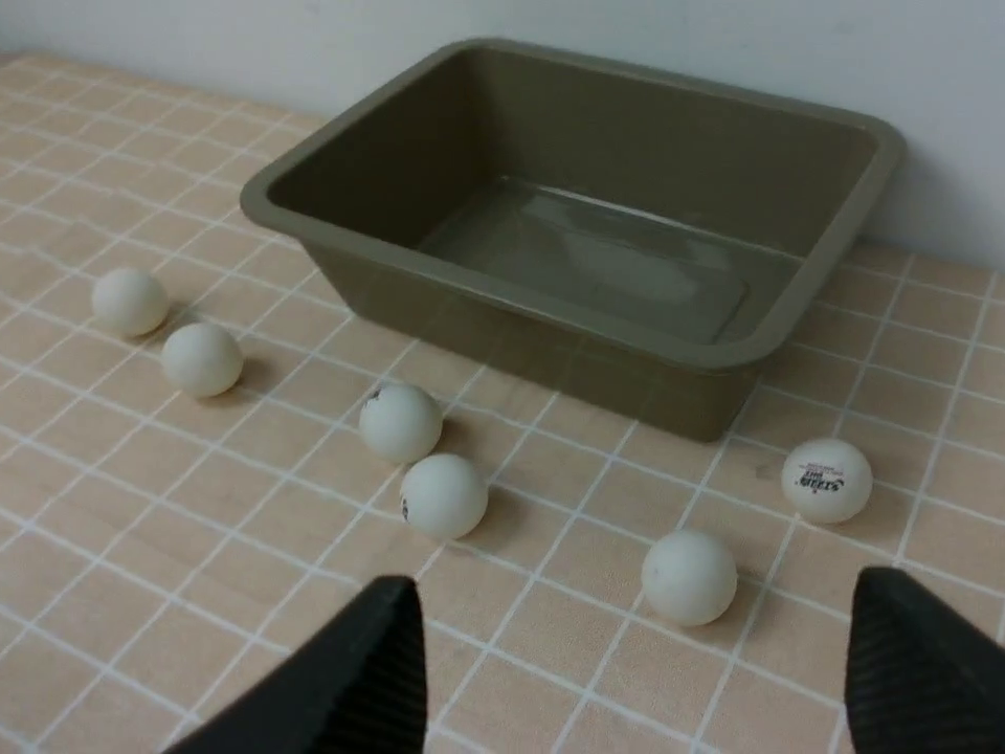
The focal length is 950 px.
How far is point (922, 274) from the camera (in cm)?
58.3
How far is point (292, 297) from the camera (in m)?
0.60
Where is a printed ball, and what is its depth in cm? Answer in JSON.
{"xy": [827, 472], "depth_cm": 42.4}
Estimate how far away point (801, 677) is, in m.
0.40
